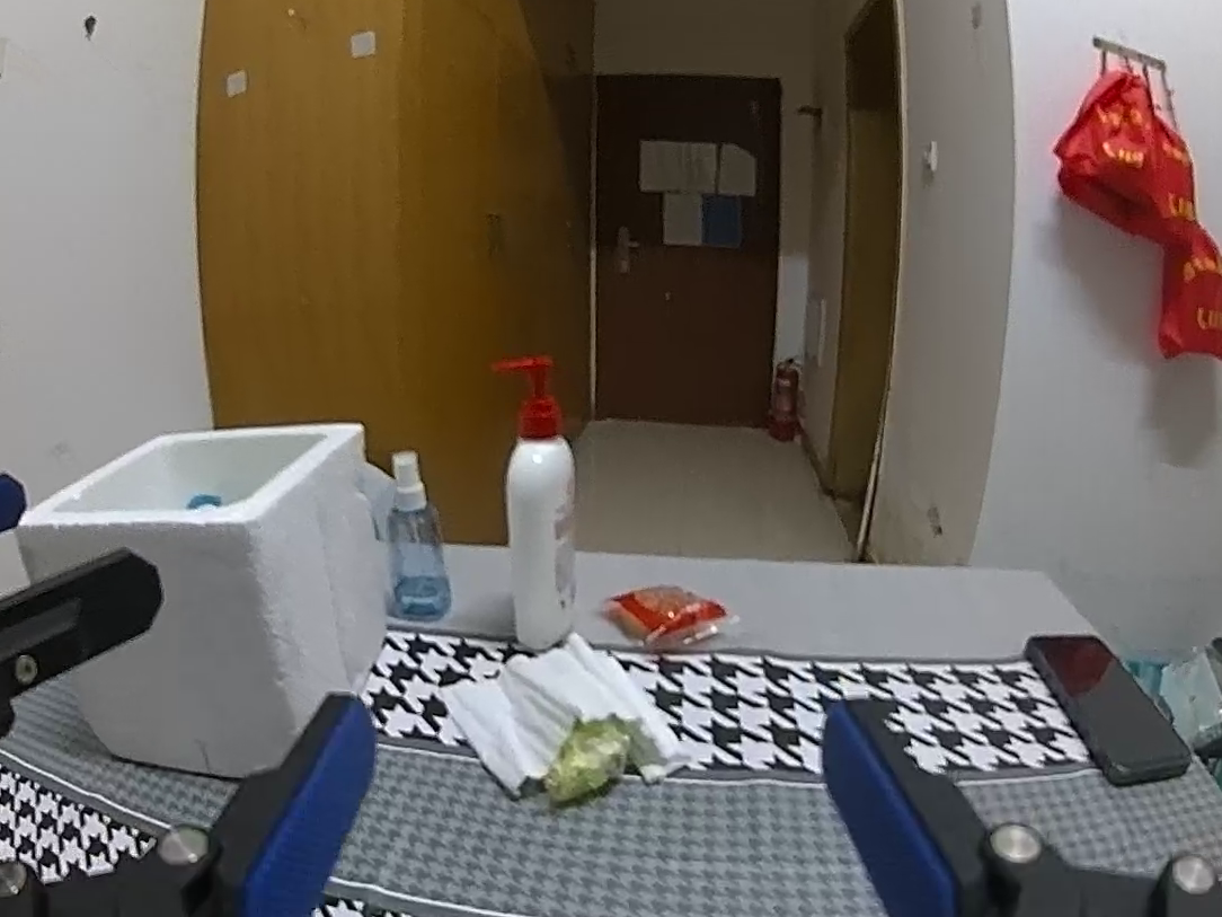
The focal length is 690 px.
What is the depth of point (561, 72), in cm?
258.5
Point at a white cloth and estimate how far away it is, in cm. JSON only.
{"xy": [516, 717], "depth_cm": 39.6}
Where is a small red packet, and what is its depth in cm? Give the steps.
Pixel: (661, 616)
Edges: (617, 624), (725, 608)
Size in pixels = sqrt((725 - 617)^2 + (624 - 608)^2) = 109 px
Physical size ≈ 7.9 cm
Distance = focal length * physical size / size in pixels = 690 * 7.9 / 109 = 50.0 cm
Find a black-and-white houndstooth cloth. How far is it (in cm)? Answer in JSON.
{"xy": [749, 712], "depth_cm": 41.0}
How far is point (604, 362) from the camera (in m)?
3.93
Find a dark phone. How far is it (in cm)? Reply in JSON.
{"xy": [1131, 738], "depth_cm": 33.1}
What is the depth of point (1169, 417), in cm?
111.7
